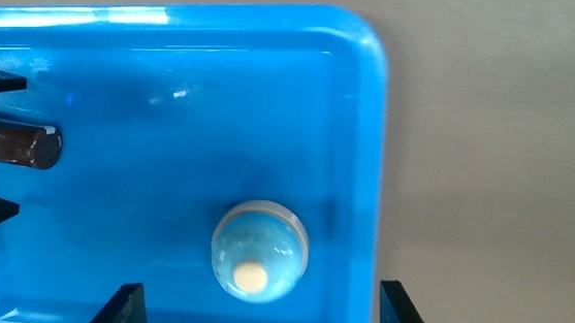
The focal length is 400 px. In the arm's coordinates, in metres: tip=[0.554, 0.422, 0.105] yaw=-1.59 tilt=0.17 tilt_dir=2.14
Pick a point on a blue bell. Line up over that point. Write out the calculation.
Blue bell: pixel (259, 252)
Going straight down, the gripper lands at: (292, 202)
Offset right in the picture ~ -0.016 m
Offset up in the picture ~ -0.019 m
Picture right, in the arm's axes = (cos(yaw), sin(yaw)) = (cos(-1.59), sin(-1.59)) = (-0.019, -1.000)
Picture up, in the arm's axes = (-sin(yaw), cos(yaw)) = (1.000, -0.019)
Move = offset right * picture right + offset up * picture up = -0.016 * (-0.019, -1.000) + (-0.019) * (1.000, -0.019) = (-0.019, 0.016) m
Target = tip + move = (0.554, 0.422) + (-0.019, 0.016) = (0.535, 0.438) m
Length of the move = sqrt((-0.019)**2 + 0.016**2) = 0.025 m
Lined up before the move (within 0.02 m)? 0.025 >= 0.02, so no
